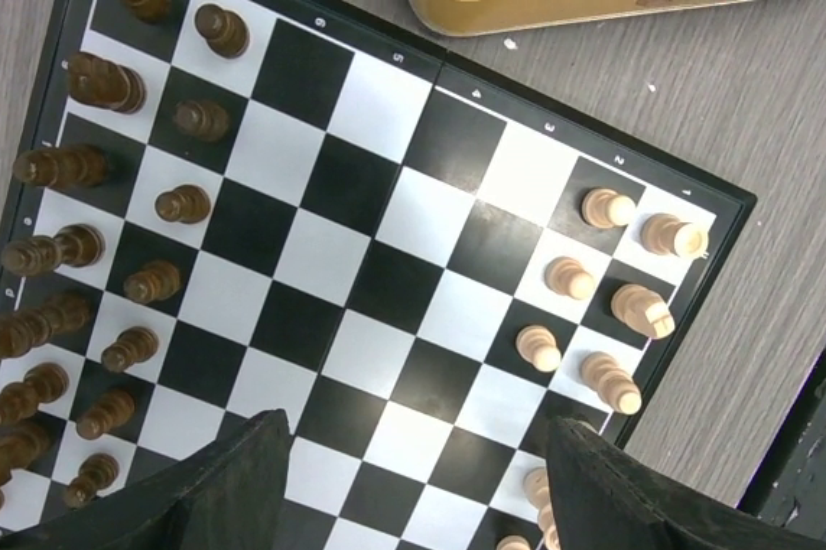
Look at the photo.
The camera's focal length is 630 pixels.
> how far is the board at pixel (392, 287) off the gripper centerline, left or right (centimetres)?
Left: 1.1 cm.
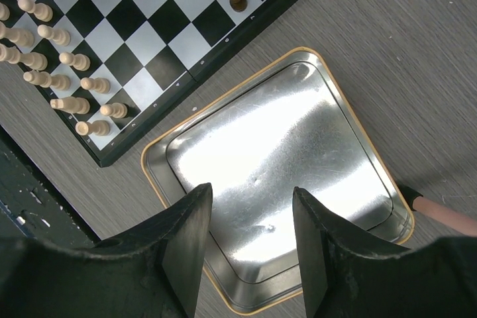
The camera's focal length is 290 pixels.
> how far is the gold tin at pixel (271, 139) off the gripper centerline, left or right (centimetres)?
Right: 1.9 cm.
